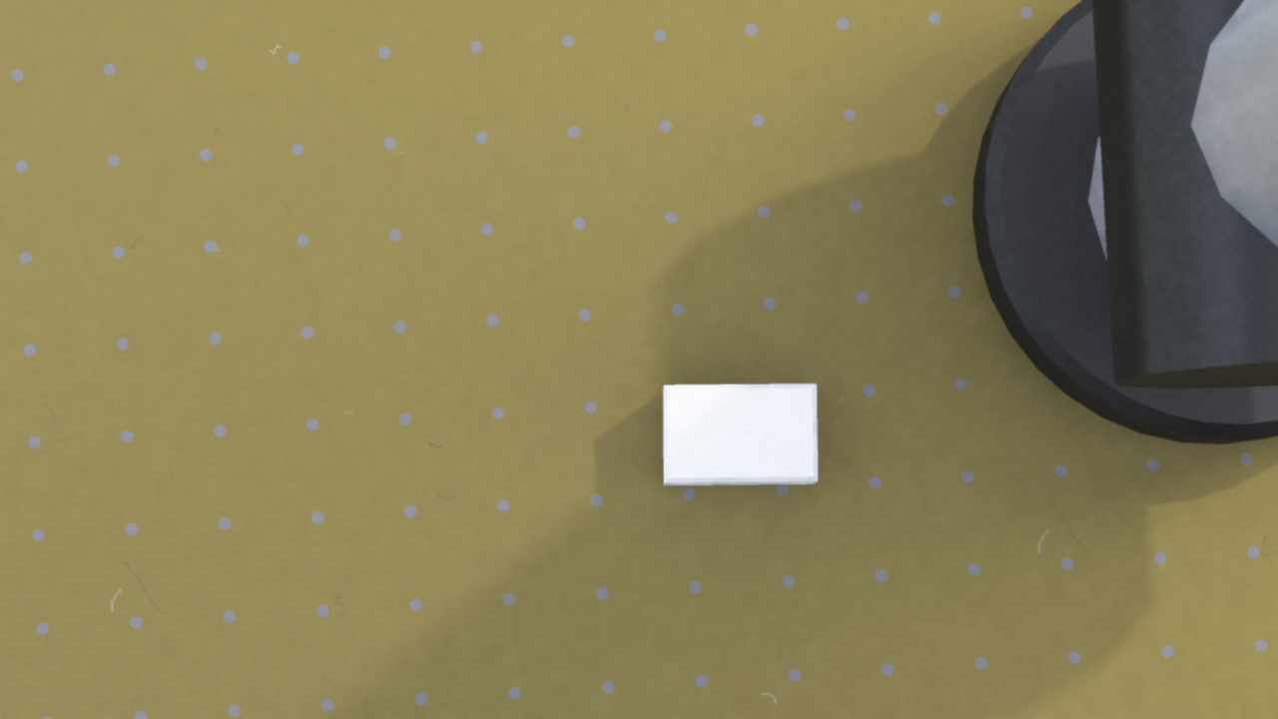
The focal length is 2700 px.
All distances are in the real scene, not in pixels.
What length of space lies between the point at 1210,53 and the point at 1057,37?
5.27 inches

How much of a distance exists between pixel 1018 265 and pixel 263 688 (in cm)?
23.8

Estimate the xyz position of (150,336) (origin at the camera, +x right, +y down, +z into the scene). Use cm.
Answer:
(-13.7, -0.7, 75.5)

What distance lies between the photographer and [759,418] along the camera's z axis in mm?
726

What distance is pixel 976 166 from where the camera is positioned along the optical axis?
75.2 centimetres

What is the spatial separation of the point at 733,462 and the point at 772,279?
0.060 metres

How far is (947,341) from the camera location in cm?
75.5

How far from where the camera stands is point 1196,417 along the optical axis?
0.718 metres

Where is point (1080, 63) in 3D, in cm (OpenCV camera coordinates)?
(11.9, -8.0, 72.5)

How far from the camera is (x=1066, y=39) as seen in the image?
0.726 metres

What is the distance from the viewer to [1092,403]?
736 mm

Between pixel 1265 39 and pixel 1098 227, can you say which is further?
pixel 1098 227

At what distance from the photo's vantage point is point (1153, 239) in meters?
0.608

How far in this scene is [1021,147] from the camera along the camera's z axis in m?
0.723

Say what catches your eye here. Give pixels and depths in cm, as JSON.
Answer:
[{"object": "block", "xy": [740, 434], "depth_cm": 72.6}]

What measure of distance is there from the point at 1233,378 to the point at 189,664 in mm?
298

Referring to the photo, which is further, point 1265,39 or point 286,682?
point 286,682

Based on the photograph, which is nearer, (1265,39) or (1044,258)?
(1265,39)
